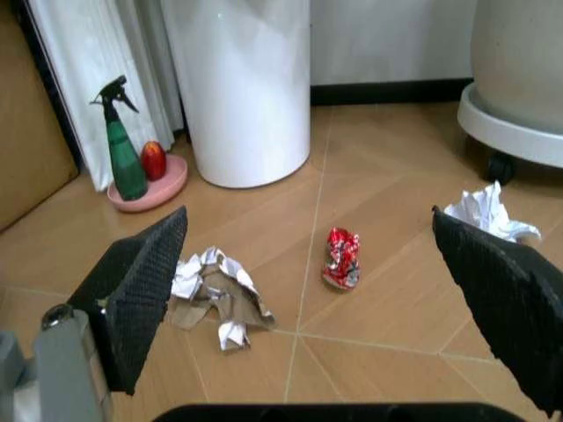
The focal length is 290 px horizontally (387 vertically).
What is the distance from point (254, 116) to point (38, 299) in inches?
20.51

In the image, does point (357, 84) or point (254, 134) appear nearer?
point (254, 134)

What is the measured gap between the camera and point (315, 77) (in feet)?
3.57

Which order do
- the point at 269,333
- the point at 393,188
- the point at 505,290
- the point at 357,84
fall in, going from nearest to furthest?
the point at 505,290, the point at 269,333, the point at 393,188, the point at 357,84

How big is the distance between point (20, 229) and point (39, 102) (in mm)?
267

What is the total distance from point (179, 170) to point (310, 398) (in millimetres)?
614

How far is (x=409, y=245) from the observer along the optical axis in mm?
542

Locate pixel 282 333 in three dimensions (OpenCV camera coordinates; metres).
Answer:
(0.007, 0.142, 0.443)

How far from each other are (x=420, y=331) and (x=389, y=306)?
0.172ft

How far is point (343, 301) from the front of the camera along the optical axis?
0.47 m

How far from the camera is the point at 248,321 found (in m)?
0.44

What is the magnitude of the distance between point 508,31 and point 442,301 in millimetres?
433

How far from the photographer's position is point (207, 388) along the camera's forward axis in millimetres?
398

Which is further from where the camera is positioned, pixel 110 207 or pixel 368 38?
pixel 368 38

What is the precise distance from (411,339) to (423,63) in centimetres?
84.8

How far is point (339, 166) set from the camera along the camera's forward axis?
2.530 ft

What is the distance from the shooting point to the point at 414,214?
602mm

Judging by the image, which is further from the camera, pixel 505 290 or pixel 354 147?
pixel 354 147

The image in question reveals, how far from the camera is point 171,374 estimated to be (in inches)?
16.36

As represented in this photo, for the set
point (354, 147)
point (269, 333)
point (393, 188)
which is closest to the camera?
point (269, 333)

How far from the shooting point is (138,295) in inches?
3.20

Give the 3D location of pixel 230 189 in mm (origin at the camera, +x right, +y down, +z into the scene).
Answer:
(-125, -45, 750)

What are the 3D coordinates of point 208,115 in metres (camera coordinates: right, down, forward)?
(-0.165, -0.173, 0.678)
